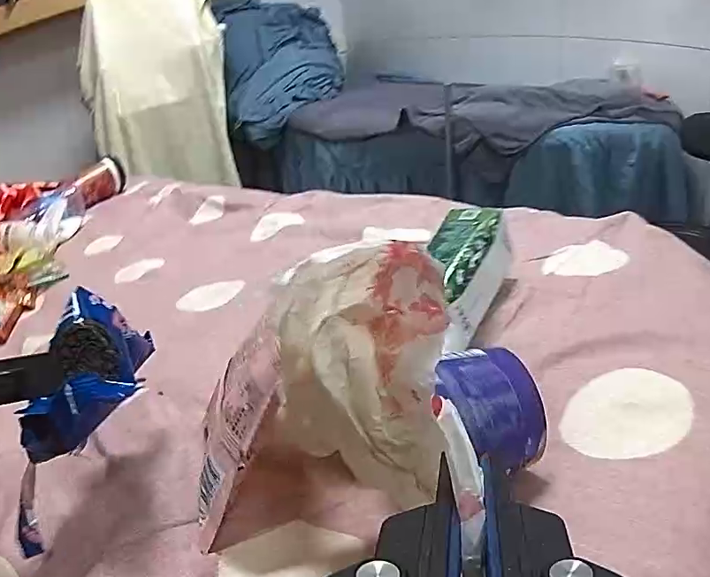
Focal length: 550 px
Out of the point at (x=535, y=347) and the point at (x=241, y=42), closest to the camera is the point at (x=535, y=347).
Comparing the point at (x=91, y=24) and the point at (x=514, y=100), the smaller distance from the camera belongs to the point at (x=514, y=100).
Looking through the camera, the point at (x=671, y=526) is about 0.183 meters away.
The camera sees the point at (x=348, y=258) at a depth of 0.143 meters.
In this image, the depth of the point at (x=89, y=119) is roughly 1.980 meters.
